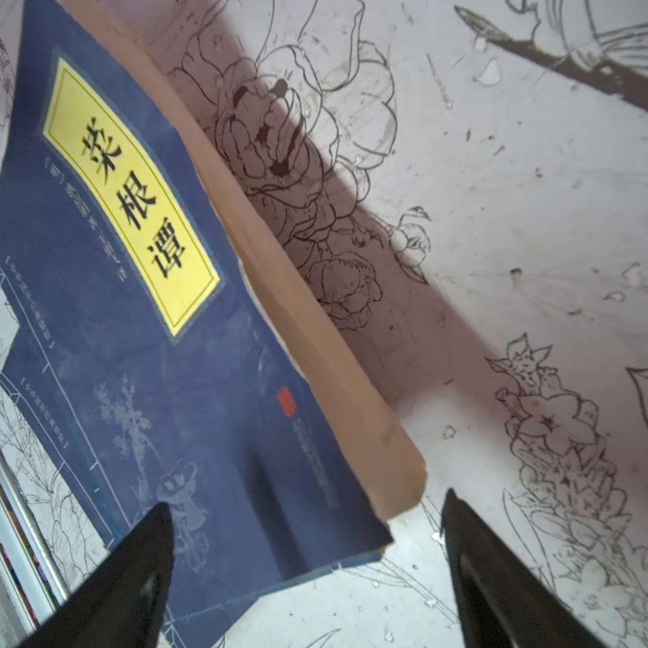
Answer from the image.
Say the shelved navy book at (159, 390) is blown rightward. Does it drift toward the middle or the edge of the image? the middle
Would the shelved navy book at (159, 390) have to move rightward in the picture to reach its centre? yes
